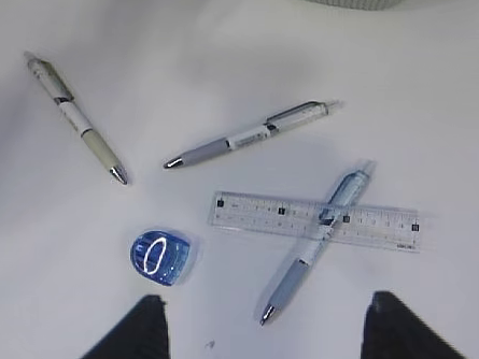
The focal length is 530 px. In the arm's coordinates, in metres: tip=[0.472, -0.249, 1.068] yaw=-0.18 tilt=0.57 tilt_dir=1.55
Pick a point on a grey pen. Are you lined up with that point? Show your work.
Grey pen: pixel (41, 68)
Going straight down, the gripper lands at: (291, 280)
Error right in the image ≈ -0.208 m
Error up in the image ≈ 0.177 m
Image right, in the arm's axes = (cos(yaw), sin(yaw)) = (cos(-0.18), sin(-0.18)) = (0.984, -0.179)
Image up, in the arm's axes = (-sin(yaw), cos(yaw)) = (0.179, 0.984)
Move = error right × image right + error up × image up = -0.208 × (0.984, -0.179) + 0.177 × (0.179, 0.984) = (-0.173, 0.211) m
New position = tip + move = (0.472, -0.249) + (-0.173, 0.211) = (0.299, -0.038) m
Length of the move = √((-0.173)² + 0.211²) = 0.273 m
Lined up (within 0.02 m)? 0.273 ≥ 0.02, so no
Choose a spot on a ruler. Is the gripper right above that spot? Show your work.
Ruler: pixel (366, 226)
Going straight down, the gripper lands at: (291, 280)
Error right in the image ≈ 0.056 m
Error up in the image ≈ 0.040 m
Image right, in the arm's axes = (cos(yaw), sin(yaw)) = (cos(-0.18), sin(-0.18)) = (0.984, -0.179)
Image up, in the arm's axes = (-sin(yaw), cos(yaw)) = (0.179, 0.984)
Move = error right × image right + error up × image up = 0.056 × (0.984, -0.179) + 0.040 × (0.179, 0.984) = (0.062, 0.029) m
New position = tip + move = (0.472, -0.249) + (0.062, 0.029) = (0.534, -0.220) m
Length of the move = √(0.062² + 0.029²) = 0.068 m
Lined up (within 0.02 m)? 0.068 ≥ 0.02, so no
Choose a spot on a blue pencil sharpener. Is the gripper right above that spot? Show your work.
Blue pencil sharpener: pixel (158, 250)
Going straight down, the gripper lands at: (291, 280)
Error right in the image ≈ -0.098 m
Error up in the image ≈ 0.022 m
Image right, in the arm's axes = (cos(yaw), sin(yaw)) = (cos(-0.18), sin(-0.18)) = (0.984, -0.179)
Image up, in the arm's axes = (-sin(yaw), cos(yaw)) = (0.179, 0.984)
Move = error right × image right + error up × image up = -0.098 × (0.984, -0.179) + 0.022 × (0.179, 0.984) = (-0.092, 0.039) m
New position = tip + move = (0.472, -0.249) + (-0.092, 0.039) = (0.380, -0.210) m
Length of the move = √((-0.092)² + 0.039²) = 0.100 m
Lined up (within 0.02 m)? 0.100 ≥ 0.02, so no
